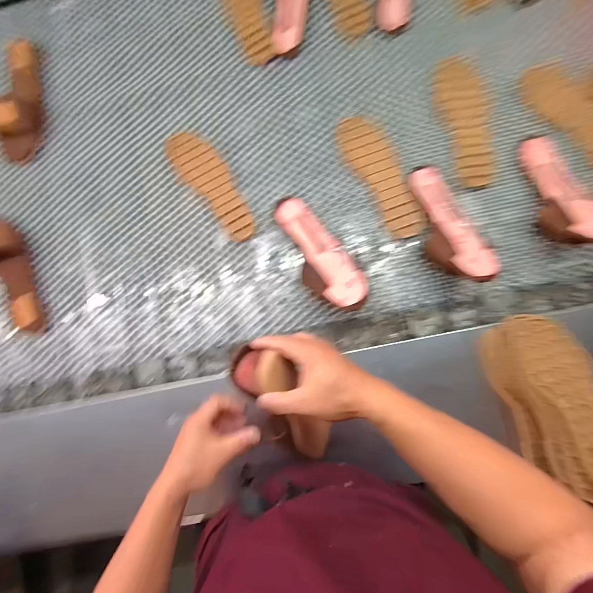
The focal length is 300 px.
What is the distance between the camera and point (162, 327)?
563 mm

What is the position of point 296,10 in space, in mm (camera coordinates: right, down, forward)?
(-5, -543, 617)

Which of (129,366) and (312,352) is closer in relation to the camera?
(312,352)

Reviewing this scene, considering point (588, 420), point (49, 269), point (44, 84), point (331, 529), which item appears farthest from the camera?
point (44, 84)

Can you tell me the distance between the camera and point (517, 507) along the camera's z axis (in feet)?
0.851

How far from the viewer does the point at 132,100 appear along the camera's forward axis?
0.657 metres

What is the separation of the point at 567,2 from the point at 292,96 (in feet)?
1.752

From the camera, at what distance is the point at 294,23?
621 mm

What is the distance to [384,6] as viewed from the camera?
63.4cm

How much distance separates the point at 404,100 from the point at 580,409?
61.2 centimetres

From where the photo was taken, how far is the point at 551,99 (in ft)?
2.061

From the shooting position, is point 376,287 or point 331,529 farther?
point 376,287

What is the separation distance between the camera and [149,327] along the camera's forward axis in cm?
56.2

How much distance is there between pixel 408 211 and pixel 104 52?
737 mm

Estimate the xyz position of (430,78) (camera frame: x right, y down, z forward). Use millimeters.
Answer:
(254, -415, 631)

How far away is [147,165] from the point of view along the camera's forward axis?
2.012 feet

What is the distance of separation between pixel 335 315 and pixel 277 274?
0.443 feet

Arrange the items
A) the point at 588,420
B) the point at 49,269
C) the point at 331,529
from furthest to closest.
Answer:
the point at 49,269, the point at 588,420, the point at 331,529

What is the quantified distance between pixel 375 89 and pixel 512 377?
583 millimetres

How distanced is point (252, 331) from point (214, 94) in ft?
1.606

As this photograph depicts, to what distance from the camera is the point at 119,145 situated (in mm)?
630

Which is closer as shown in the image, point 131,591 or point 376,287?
point 131,591

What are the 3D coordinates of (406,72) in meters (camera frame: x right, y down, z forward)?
(0.210, -0.430, 0.633)
